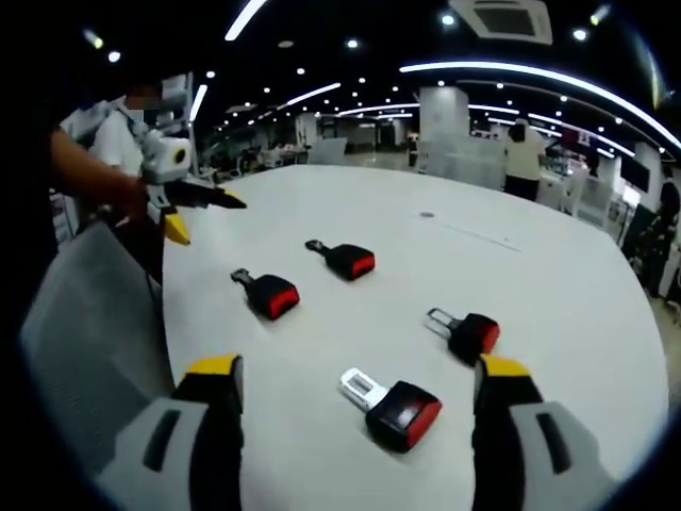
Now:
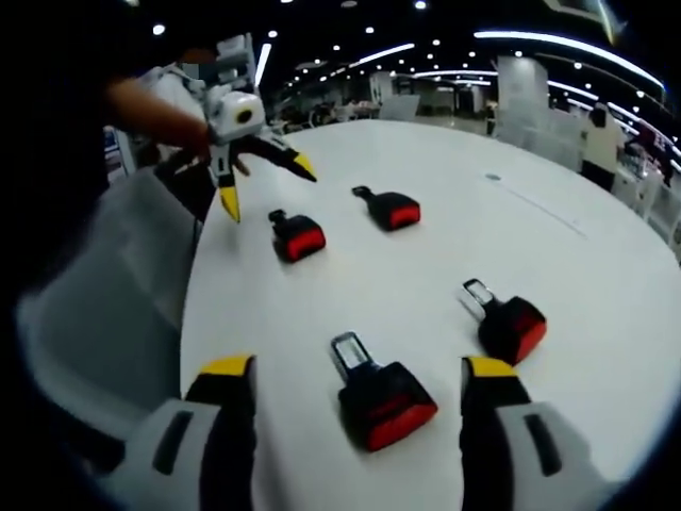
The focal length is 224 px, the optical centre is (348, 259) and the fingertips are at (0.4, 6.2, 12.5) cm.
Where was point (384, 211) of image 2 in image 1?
[343, 263]
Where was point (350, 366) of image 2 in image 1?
[363, 395]
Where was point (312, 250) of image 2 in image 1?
[289, 307]
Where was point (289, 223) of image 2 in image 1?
[258, 282]
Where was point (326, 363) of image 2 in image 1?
[341, 400]
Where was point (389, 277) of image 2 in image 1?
[364, 319]
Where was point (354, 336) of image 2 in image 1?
[357, 371]
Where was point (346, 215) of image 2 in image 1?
[307, 269]
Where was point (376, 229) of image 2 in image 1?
[338, 280]
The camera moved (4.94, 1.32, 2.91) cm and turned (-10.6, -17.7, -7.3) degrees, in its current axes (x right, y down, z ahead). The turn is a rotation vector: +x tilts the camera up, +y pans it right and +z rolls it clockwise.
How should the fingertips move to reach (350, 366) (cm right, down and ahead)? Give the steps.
Match in image 1: (363, 395)
Lens distortion: noticeable, but triangulation still works here
Without the rotation = (363, 395) rotated by (10.6, 17.7, 7.3) degrees = (417, 354)
Shift in x = 417 − 350 = 67 px
Pixels from centre = 417 − 348 = 69 px
Depth = (focal length × move right − pixels from centre × move ahead) / shift = (224 × 4.94 − 69 × 2.91) / 67 = (1106.56 − 200.79) / 67 = 905.77 / 67 = 13.5 cm
Right of the camera ≈ 0.2 cm
Down from the camera ≈ 7.0 cm
From the fingertips = (right, down, depth) − fingertips = (0.2, 7.0, 13.5) − (0.4, 6.2, 12.5) = (-0.2, 0.8, 1.0) cm
Would the fingertips close on that exact spot? maybe
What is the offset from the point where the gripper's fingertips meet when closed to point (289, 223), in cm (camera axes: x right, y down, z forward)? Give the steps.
Match in image 1: (258, 282)
Lens distortion: small
Without the rotation = (258, 282) rotated by (10.6, 17.7, 7.3) degrees = (332, 233)
Shift in x = 332 − 289 = 43 px
Pixels from centre = 332 − 348 = -16 px
Depth = (focal length × move right − pixels from centre × move ahead) / shift = (224 × 4.94 − (-16) × 2.91) / 43 = (1106.56 − (-46.56)) / 43 = 1153.12 / 43 = 26.8 cm
Right of the camera ≈ -7.1 cm
Down from the camera ≈ -4.5 cm
From the fingertips = (right, down, depth) − fingertips = (-7.1, -4.5, 26.8) − (0.4, 6.2, 12.5) = (-7.5, -10.7, 14.3) cm
Would the fingertips close on that exact spot? no
